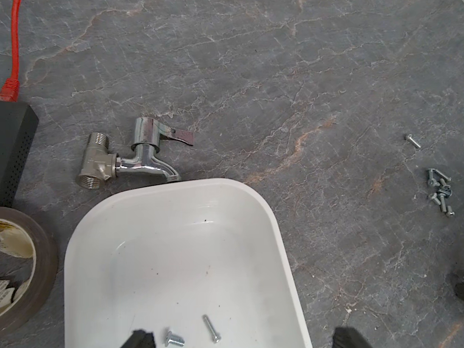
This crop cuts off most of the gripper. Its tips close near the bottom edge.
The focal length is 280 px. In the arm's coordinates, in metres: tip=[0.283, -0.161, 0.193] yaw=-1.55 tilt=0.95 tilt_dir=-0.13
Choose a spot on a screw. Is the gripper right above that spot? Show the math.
Screw: at (215, 336)
Going straight down, the gripper lands at: (198, 343)
Gap right in the image ~ 0.013 m
Gap up in the image ~ 0.006 m
Image right, in the arm's axes = (cos(yaw), sin(yaw)) = (cos(-1.55), sin(-1.55)) = (0.021, -1.000)
Image up, in the arm's axes = (-sin(yaw), cos(yaw)) = (1.000, 0.021)
Move = gap right * image right + gap up * image up = 0.013 * (0.021, -1.000) + 0.006 * (1.000, 0.021) = (0.006, -0.013) m
Target = tip + move = (0.283, -0.161) + (0.006, -0.013) = (0.289, -0.174) m
Distance to move = sqrt(0.006**2 + (-0.013)**2) = 0.014 m
Lined up (within 0.02 m)? 0.014 < 0.02, so yes
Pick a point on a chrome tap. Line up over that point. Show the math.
Chrome tap: at (102, 166)
Going straight down, the gripper lands at: (198, 343)
Gap right in the image ~ -0.104 m
Gap up in the image ~ 0.143 m
Image right, in the arm's axes = (cos(yaw), sin(yaw)) = (cos(-1.55), sin(-1.55)) = (0.021, -1.000)
Image up, in the arm's axes = (-sin(yaw), cos(yaw)) = (1.000, 0.021)
Move = gap right * image right + gap up * image up = -0.104 * (0.021, -1.000) + 0.143 * (1.000, 0.021) = (0.141, 0.107) m
Target = tip + move = (0.283, -0.161) + (0.141, 0.107) = (0.424, -0.054) m
Distance to move = sqrt(0.141**2 + 0.107**2) = 0.177 m
Lined up to begin with (within 0.02 m)? 0.177 >= 0.02, so no
